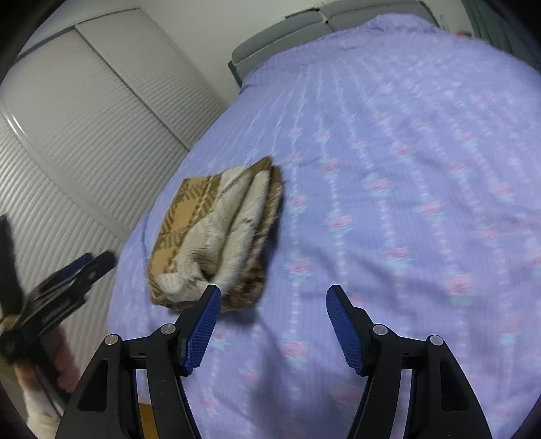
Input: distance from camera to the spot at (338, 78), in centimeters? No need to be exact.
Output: about 43 centimetres
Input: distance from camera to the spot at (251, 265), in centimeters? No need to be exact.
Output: about 21 centimetres
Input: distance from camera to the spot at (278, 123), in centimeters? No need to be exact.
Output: about 42 centimetres
